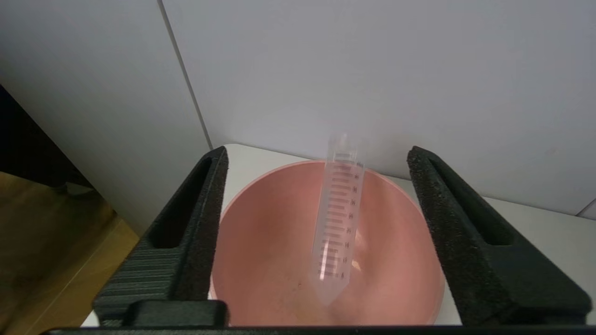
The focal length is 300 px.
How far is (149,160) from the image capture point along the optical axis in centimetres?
47.6

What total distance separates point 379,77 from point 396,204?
0.344ft

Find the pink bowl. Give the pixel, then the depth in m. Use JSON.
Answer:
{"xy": [260, 260], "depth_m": 0.247}

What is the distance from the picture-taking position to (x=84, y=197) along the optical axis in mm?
1309

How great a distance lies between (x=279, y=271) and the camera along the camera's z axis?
25.2cm

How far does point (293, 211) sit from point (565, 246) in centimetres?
24.8

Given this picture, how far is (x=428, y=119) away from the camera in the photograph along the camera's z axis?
264 millimetres

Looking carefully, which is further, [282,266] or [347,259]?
[282,266]

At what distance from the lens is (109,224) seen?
1.21 metres

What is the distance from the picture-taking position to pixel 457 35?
0.20 meters

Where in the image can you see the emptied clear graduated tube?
(336, 218)

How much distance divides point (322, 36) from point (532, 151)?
0.20 m

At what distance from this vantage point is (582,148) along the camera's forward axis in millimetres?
238

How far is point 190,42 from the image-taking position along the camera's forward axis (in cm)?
27.5

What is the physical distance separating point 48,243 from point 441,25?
1495 mm

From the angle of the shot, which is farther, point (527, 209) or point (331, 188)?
point (527, 209)

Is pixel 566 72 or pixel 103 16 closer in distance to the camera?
pixel 566 72

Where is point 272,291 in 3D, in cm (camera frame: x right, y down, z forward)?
(-1.8, 10.1, 24.1)

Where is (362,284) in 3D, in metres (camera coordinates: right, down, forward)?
(0.055, 0.097, 0.244)
